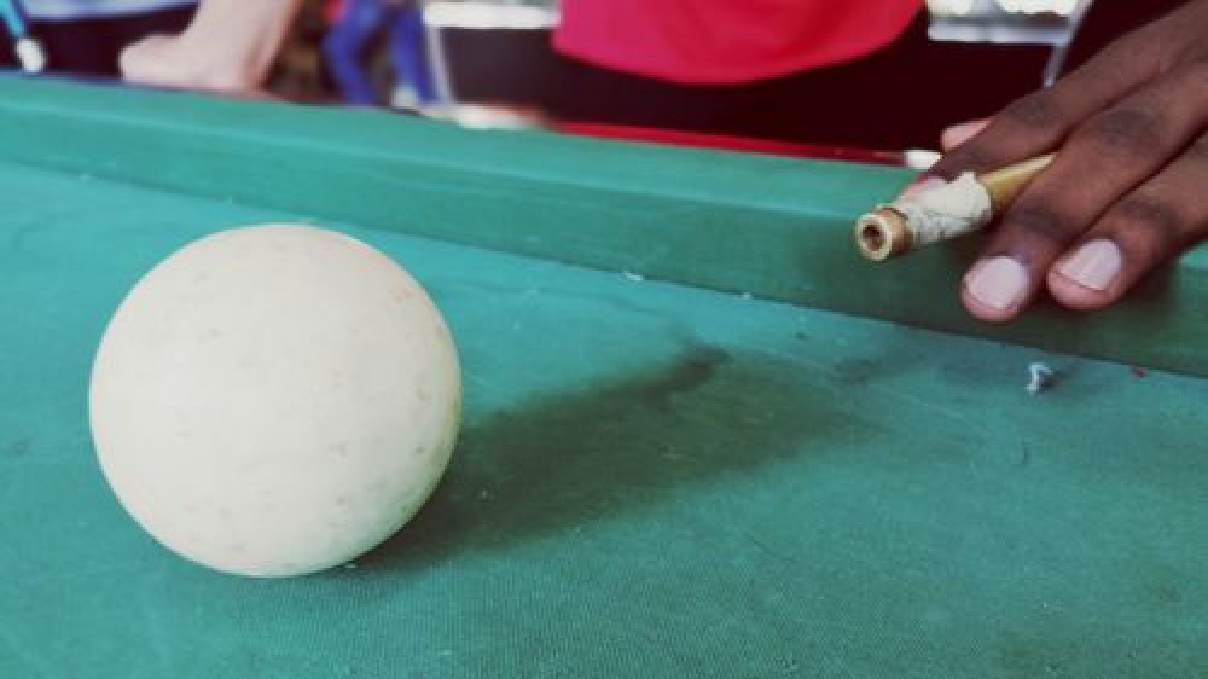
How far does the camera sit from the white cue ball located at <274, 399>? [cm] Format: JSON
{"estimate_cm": 27.0}

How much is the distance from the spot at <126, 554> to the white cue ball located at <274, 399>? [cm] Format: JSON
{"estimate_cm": 4.7}

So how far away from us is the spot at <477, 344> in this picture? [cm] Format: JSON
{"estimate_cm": 36.9}

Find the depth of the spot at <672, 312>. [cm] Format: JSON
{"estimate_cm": 38.4}

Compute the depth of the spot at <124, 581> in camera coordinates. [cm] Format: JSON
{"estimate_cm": 28.3}

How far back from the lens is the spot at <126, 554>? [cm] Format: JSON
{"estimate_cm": 29.0}

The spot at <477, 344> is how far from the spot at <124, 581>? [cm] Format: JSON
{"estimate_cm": 11.0}

